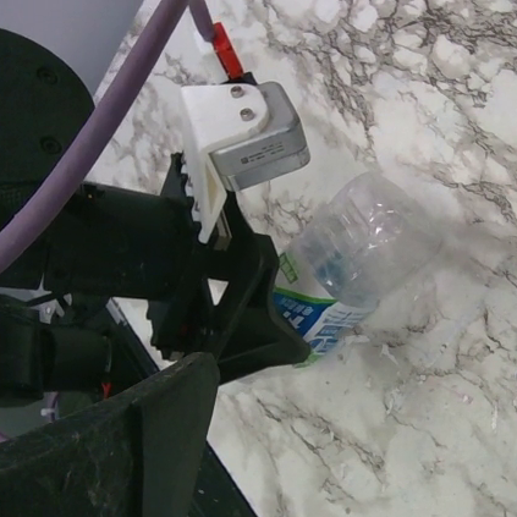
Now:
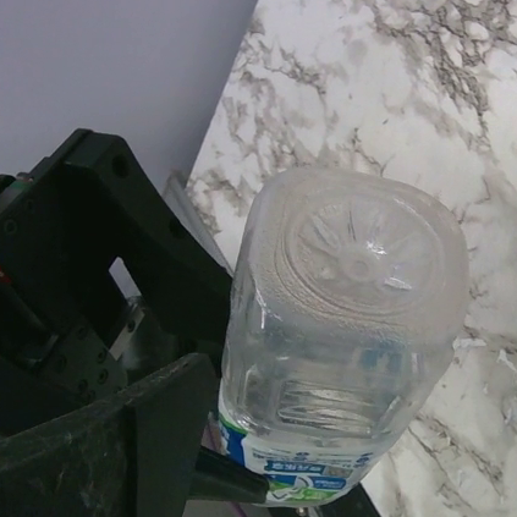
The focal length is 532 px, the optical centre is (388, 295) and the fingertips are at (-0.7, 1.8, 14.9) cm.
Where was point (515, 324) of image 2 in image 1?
[396, 320]
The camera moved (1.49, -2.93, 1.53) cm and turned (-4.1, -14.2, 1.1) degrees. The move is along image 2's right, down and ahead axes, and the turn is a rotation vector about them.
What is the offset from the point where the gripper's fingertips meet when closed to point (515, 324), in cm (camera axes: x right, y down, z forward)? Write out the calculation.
Same point in image 1: (396, 320)
Lens distortion: small
Corrected for the turn = (396, 320) rotated by (4.1, 14.2, -1.1) degrees = (531, 280)
Shift in y = 280 - 324 = -44 px
Pixels from centre = 280 - 295 = -15 px
Depth = (focal length * move down - pixels from centre * move ahead) / shift = (532 * (-2.93) - (-15) * 1.53) / (-44) = (-1558.76 - (-22.95)) / (-44) = -1535.81 / (-44) = 34.9 cm
Right of the camera = (x - centre x) * depth / focal length = (515 - 388) * 34.9 / 532 = 8.3 cm
Down from the camera = (y - centre y) * depth / focal length = (324 - 295) * 34.9 / 532 = 1.9 cm
Offset = (right, down, depth) - fingertips = (8.3, 1.9, 34.9) - (-0.7, 1.8, 14.9) = (9.0, 0.1, 20.0) cm
Would closing now pinch that exact spot? no
